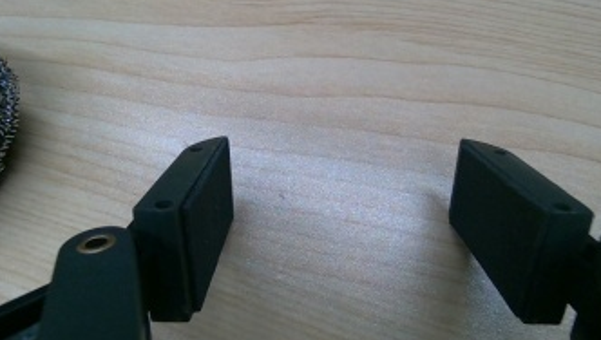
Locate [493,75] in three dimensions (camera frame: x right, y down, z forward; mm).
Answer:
(65, -32, 129)

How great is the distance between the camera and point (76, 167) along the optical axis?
115mm

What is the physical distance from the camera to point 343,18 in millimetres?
141

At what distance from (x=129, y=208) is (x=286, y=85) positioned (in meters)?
0.060

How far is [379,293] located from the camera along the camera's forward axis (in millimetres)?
99

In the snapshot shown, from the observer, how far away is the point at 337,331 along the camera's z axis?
0.311 feet

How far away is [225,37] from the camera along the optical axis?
0.452 feet

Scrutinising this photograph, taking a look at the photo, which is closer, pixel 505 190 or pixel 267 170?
pixel 505 190

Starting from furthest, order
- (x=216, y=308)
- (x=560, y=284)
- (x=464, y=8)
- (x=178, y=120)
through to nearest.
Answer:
(x=464, y=8), (x=178, y=120), (x=216, y=308), (x=560, y=284)

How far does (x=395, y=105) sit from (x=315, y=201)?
0.136ft

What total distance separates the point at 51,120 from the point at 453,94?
0.127 meters

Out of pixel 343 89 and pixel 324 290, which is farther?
pixel 343 89

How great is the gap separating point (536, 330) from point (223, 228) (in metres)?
0.078

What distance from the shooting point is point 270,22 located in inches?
5.54

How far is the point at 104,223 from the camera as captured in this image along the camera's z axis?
0.107 metres

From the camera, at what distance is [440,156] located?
4.55 inches

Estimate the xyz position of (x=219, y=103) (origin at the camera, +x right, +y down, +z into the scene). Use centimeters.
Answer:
(-2.5, -2.1, 12.5)

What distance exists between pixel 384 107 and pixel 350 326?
0.215 ft

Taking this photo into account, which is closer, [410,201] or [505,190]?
[505,190]

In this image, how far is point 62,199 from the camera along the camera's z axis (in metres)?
0.111

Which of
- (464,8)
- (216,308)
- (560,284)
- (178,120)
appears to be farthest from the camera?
(464,8)

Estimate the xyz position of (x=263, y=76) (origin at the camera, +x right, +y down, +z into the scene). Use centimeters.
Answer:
(-1.2, -3.1, 13.0)
